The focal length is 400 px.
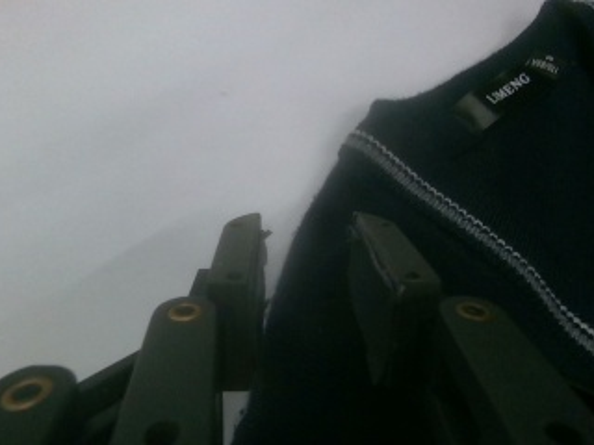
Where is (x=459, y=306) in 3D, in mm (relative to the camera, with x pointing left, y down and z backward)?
(-28, 14, -71)

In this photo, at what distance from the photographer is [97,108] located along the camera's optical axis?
0.144m

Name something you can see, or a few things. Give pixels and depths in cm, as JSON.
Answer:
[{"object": "neck label", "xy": [515, 88], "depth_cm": 18.0}]

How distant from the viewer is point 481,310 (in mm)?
71

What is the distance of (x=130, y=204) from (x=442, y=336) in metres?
0.101

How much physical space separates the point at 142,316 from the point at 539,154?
16.2 cm

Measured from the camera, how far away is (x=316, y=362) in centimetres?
9.2

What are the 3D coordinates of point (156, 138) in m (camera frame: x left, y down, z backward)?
(0.051, -0.030, -0.142)

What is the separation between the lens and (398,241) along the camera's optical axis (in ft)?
0.294

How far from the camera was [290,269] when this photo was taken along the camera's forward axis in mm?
108

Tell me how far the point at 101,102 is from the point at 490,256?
0.142 metres

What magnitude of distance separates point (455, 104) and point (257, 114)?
82 mm

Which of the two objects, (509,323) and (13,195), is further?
(13,195)

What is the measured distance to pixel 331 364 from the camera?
9.2cm

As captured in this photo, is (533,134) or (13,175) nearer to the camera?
(13,175)

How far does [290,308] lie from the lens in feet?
0.323

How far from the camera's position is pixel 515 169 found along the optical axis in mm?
158

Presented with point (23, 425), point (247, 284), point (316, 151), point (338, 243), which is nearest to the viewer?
point (23, 425)
